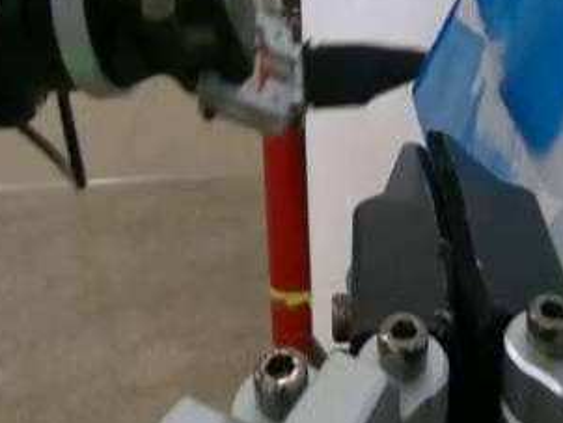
> Give me the depth of the point at (137, 325). Measure in m. Answer in a sentence.
The depth of the point at (137, 325) is 1.29 m.
> What is the depth value of the point at (99, 321) (m)? Answer in a sentence.
The point at (99, 321) sits 1.33 m from the camera.
> Camera distance of the point at (99, 239) (m)? Answer in a sentence.
The distance between the lens and the point at (99, 239) is 1.72 m.
> How much depth separates the point at (68, 54) from the point at (297, 284) (m)? Answer in a sentence.
With the point at (68, 54) set to zero depth, the point at (297, 284) sits at 0.88 m.
> Please tell me the depth of the point at (319, 13) as seen from the camera. Measure in m. Answer in a sentence.
The distance from the camera to the point at (319, 13) is 0.90 m.
> is the point at (235, 310) closer than 2.4 m to the camera
yes
